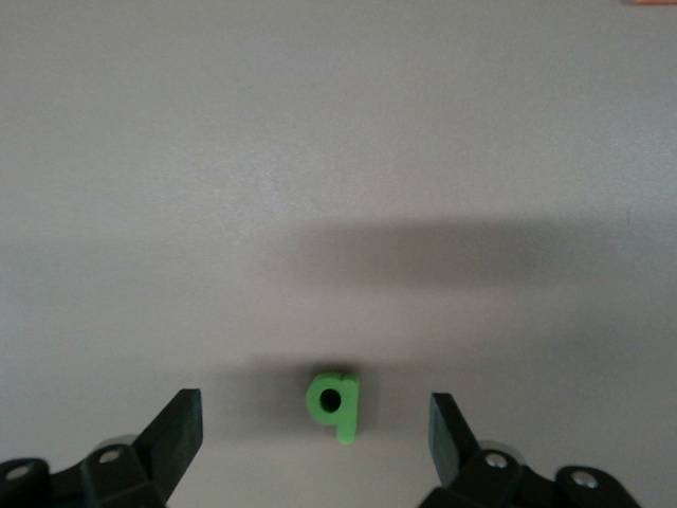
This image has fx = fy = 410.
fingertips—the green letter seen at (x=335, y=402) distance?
39mm.
